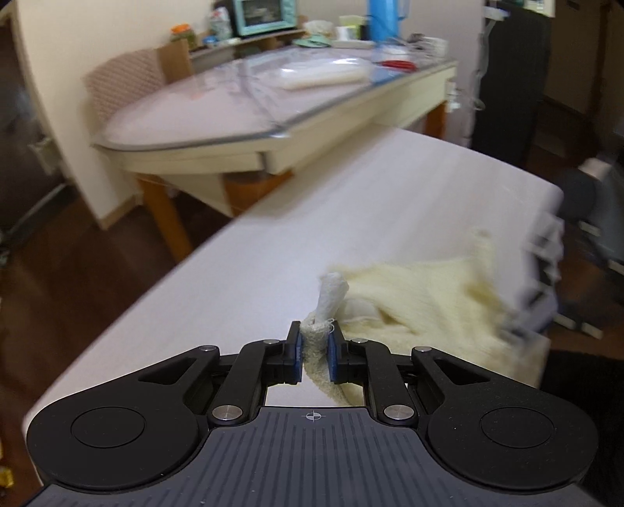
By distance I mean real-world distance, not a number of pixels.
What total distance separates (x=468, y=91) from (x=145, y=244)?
5.551 feet

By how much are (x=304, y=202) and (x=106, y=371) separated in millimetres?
317

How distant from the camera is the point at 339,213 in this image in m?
0.36

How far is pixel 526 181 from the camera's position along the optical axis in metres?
0.38

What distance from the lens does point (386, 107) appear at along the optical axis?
0.54 m

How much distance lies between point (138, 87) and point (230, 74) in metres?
0.90

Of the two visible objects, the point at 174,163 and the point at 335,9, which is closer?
the point at 174,163

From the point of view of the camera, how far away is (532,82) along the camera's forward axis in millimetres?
701

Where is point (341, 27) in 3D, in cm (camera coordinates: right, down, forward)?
(11.4, -88.6, 87.2)

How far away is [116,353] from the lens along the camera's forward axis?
0.809ft

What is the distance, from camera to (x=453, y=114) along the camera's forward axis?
106.2 centimetres

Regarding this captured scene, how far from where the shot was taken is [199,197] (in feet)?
1.70

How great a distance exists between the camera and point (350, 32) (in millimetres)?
865

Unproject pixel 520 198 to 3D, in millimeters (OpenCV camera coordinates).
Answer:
(315, -87, 352)

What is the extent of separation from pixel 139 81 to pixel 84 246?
1035 millimetres

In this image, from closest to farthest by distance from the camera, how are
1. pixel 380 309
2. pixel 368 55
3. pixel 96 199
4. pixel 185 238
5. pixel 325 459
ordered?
pixel 325 459, pixel 380 309, pixel 368 55, pixel 185 238, pixel 96 199

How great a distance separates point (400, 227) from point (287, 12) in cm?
182.6

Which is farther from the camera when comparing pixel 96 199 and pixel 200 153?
pixel 96 199

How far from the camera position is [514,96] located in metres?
0.79

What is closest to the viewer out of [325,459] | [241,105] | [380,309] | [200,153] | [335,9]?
[325,459]

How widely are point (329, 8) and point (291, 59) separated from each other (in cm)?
97.5

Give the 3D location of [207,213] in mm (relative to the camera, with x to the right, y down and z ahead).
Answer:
(-541, -223, 1435)
